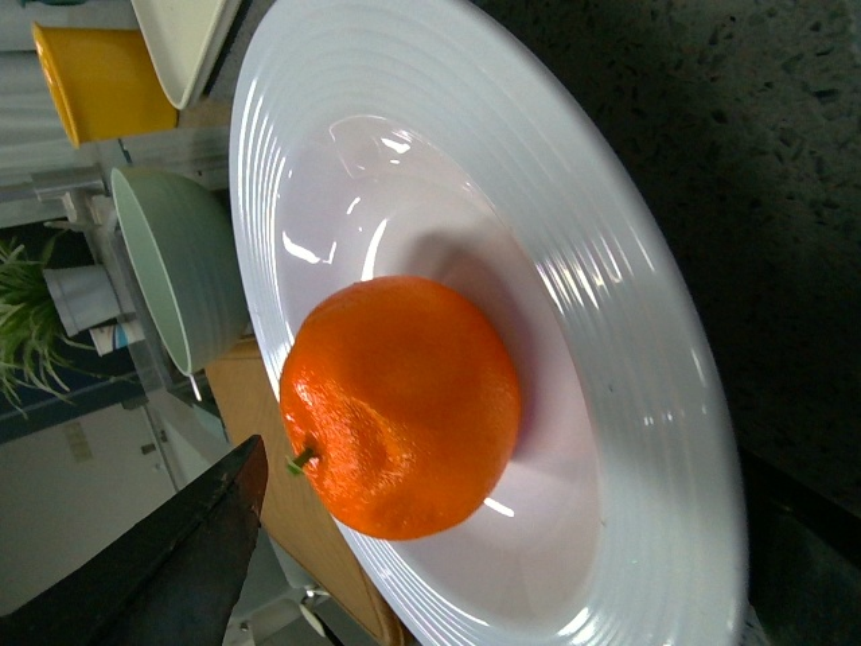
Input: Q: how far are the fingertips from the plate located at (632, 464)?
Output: roughly 28 mm
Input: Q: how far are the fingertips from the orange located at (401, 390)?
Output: roughly 30 mm
